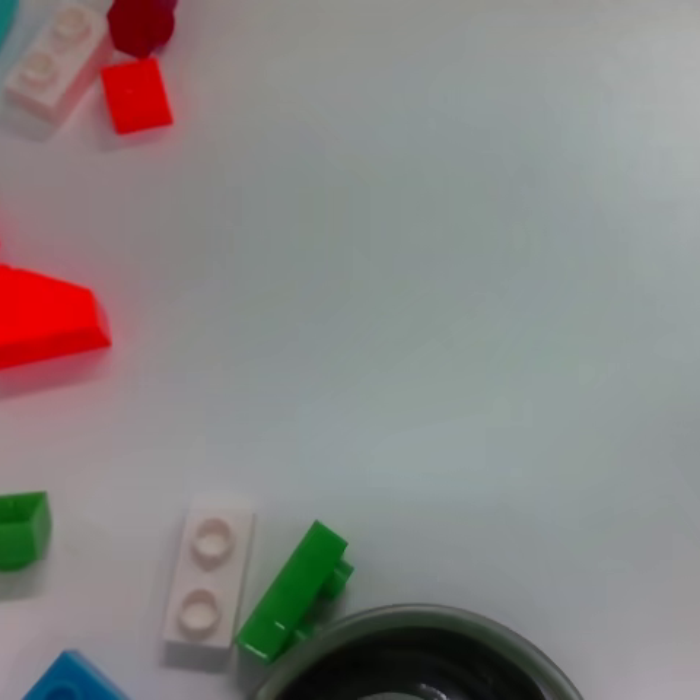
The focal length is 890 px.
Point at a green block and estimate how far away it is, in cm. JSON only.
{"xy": [292, 588], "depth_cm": 20.3}
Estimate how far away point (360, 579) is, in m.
0.215
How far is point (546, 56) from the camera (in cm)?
26.2
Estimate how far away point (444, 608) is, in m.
0.201
